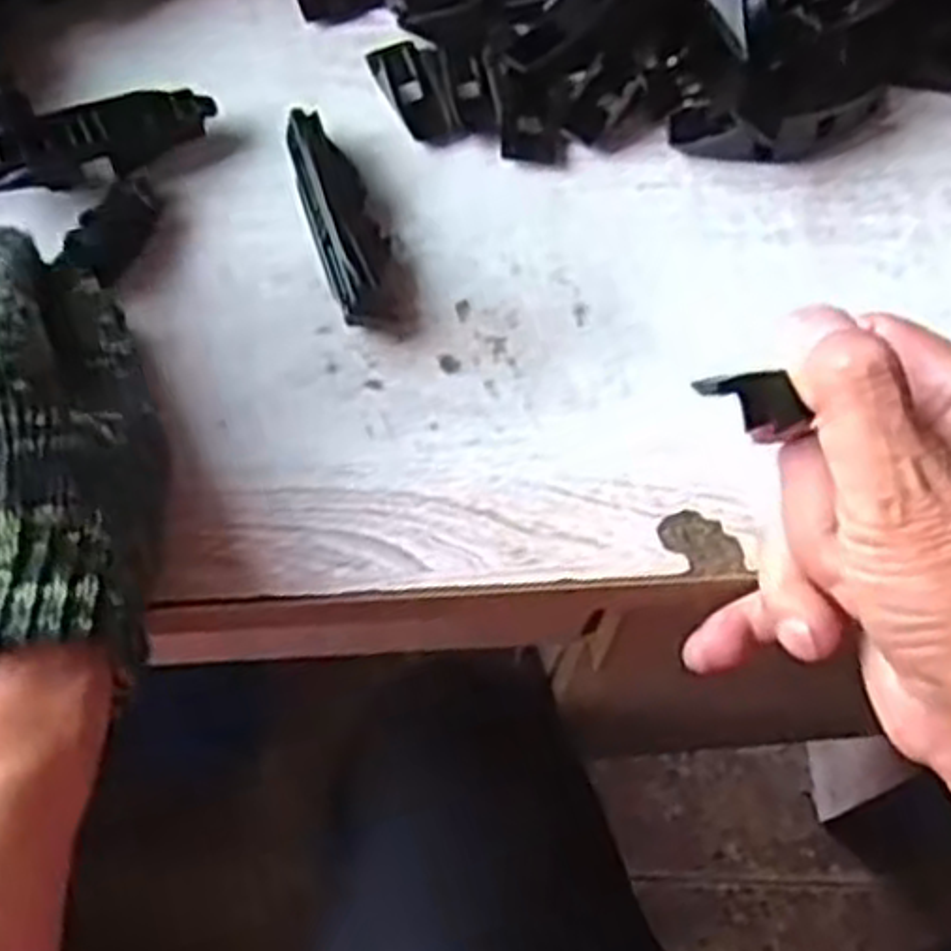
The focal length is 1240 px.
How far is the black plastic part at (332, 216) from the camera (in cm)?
40.3
